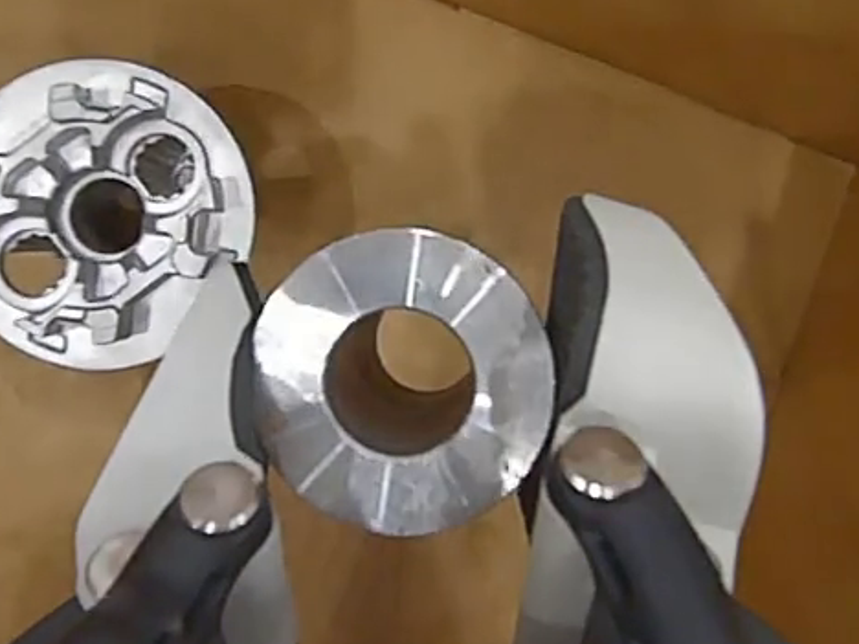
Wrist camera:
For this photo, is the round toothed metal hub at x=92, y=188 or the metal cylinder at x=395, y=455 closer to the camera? metal cylinder
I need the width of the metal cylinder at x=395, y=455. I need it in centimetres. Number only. 3.5
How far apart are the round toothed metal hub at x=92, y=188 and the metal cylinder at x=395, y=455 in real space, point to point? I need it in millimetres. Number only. 98
